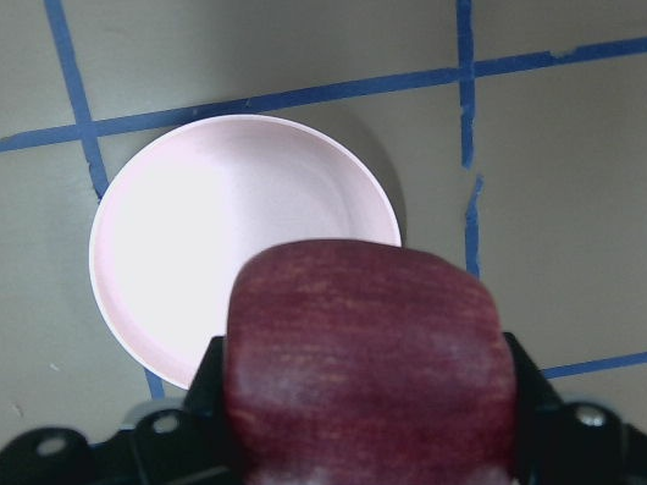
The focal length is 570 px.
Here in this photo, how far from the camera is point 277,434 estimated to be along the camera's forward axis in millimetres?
118

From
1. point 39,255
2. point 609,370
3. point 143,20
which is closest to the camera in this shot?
point 143,20

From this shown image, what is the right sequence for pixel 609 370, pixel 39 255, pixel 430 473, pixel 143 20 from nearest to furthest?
pixel 430 473 → pixel 143 20 → pixel 39 255 → pixel 609 370

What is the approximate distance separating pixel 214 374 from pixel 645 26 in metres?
0.358

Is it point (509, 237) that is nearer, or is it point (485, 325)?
point (485, 325)

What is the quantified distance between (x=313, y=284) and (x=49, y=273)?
31.2cm

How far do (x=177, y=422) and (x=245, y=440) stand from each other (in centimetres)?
1.8

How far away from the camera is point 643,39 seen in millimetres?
356

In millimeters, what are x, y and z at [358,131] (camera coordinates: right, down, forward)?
(22, -71, 364)

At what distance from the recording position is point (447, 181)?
38.1 centimetres

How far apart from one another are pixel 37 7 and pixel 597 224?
0.386 meters

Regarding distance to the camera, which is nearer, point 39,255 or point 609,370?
point 39,255

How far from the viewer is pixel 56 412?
42.6 centimetres

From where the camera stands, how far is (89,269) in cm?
38.6

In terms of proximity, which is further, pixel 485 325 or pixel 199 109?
pixel 199 109

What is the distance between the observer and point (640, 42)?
14.03 inches

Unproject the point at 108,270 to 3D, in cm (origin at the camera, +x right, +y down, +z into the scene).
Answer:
(-13.8, 1.8, 36.7)

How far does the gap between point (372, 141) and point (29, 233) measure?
23.2cm

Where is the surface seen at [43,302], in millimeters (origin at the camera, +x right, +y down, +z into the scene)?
(-192, 41, 392)

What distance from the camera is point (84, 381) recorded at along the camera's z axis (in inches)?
16.46

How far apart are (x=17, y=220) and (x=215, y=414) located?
309 millimetres

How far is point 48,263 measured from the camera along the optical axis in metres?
0.382

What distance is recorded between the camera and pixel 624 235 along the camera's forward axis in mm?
407
